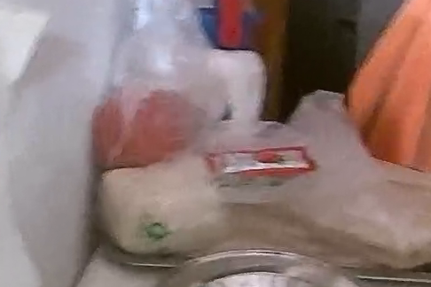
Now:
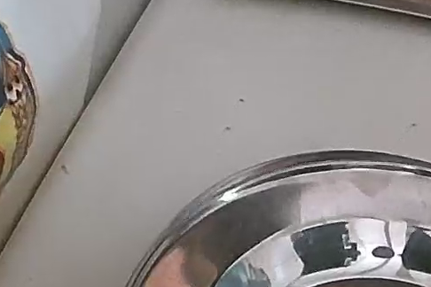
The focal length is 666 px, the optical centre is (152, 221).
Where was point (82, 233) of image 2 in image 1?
out of view
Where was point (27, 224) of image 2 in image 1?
out of view
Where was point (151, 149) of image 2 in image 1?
out of view
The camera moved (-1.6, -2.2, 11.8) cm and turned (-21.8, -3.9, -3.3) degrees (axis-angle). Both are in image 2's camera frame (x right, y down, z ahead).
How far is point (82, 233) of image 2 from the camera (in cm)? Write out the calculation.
Match in image 1: out of view, so can't triangulate
Depth ~ 24.2 cm
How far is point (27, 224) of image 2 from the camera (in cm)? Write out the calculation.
Match in image 1: out of view, so can't triangulate
Depth ~ 24.2 cm
